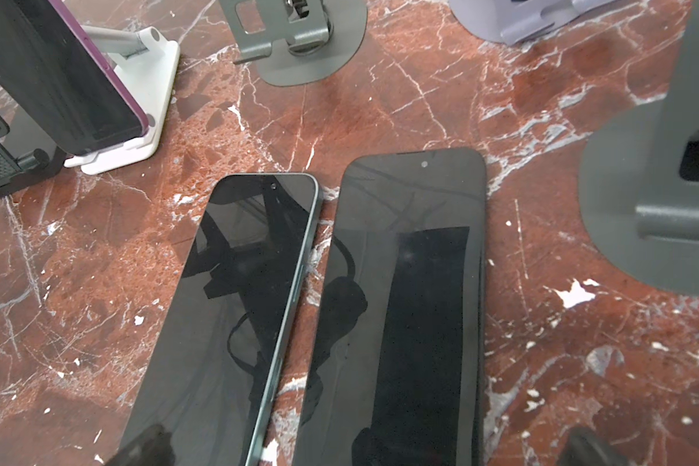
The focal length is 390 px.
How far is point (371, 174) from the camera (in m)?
0.198
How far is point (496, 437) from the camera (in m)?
0.141
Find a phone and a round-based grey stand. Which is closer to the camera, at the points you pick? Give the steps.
Phone: at (386, 460), depth ≈ 14.4 cm
Round-based grey stand: at (282, 69), depth ≈ 26.9 cm
Comparison: 14.4 < 26.9
Answer: phone
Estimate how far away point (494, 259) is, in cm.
16.8
